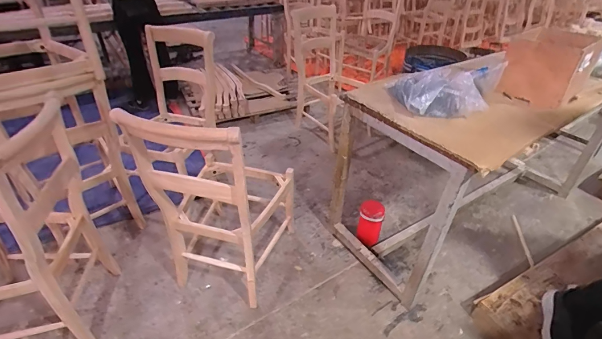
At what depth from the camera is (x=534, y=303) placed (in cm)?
135.6

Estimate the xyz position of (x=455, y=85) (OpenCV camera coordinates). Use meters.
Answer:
(0.565, -0.309, 1.227)

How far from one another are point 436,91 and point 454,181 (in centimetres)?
33.6

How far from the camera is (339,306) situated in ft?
4.800

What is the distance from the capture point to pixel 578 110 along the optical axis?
1354 millimetres

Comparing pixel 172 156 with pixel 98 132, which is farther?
pixel 172 156

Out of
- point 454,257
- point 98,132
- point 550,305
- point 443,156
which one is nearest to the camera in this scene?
point 443,156

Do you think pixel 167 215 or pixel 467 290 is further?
pixel 467 290

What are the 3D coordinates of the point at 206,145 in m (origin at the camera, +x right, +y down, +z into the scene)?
(-0.267, -0.068, 0.948)

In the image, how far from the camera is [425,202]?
2.030 meters

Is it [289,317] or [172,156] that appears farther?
[172,156]

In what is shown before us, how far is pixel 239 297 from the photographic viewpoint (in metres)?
1.498

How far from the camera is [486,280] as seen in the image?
1.570 metres

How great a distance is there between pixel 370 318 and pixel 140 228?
1.253 meters

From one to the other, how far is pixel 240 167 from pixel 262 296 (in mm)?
739

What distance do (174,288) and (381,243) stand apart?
1.013 meters

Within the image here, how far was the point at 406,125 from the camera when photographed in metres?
1.195

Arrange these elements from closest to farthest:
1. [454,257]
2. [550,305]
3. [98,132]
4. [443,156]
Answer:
[443,156] → [550,305] → [98,132] → [454,257]

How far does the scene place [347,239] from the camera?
1.682 m

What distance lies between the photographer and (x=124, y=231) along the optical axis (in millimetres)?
1798

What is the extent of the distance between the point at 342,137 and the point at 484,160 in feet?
2.026

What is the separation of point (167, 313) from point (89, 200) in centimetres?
92.7

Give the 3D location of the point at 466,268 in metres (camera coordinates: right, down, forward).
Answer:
(0.803, 0.481, 1.626)
